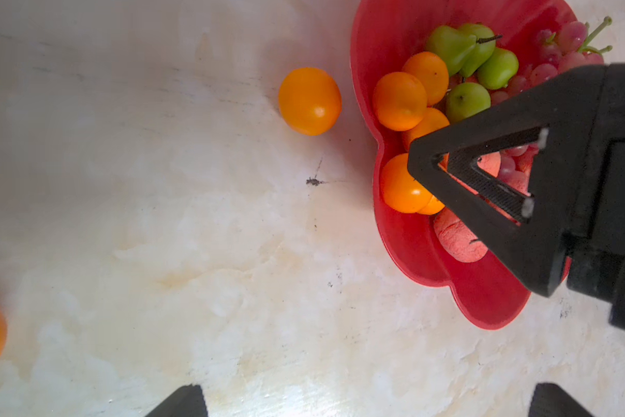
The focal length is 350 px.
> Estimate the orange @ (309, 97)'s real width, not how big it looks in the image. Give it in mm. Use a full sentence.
The breadth of the orange @ (309, 97) is about 32 millimetres.
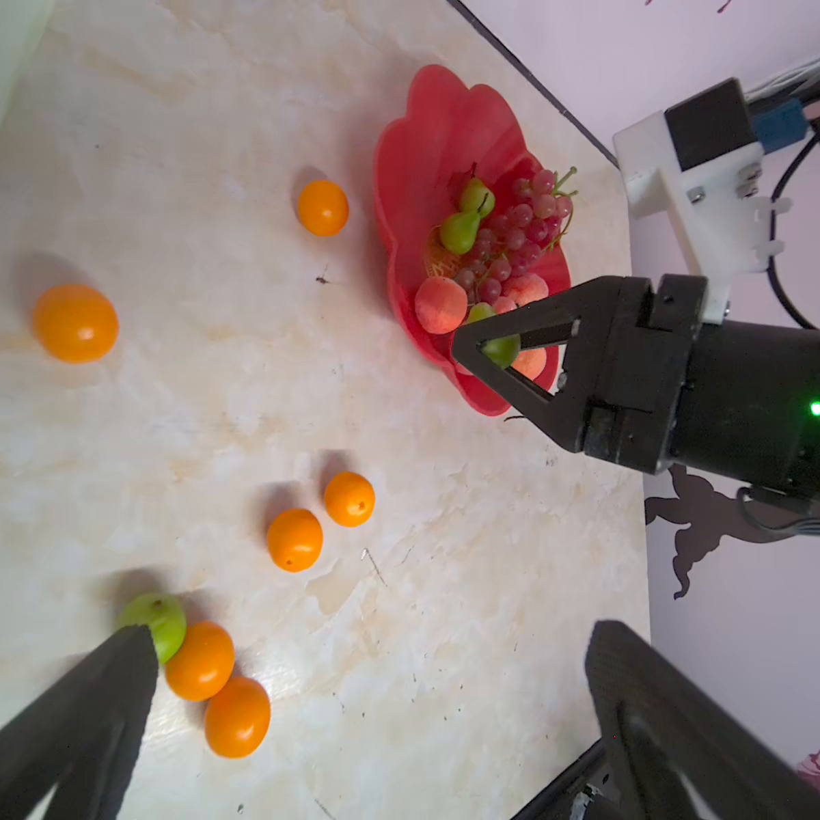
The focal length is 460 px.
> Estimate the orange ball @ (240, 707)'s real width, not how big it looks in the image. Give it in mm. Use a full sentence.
The breadth of the orange ball @ (240, 707) is about 32 millimetres.
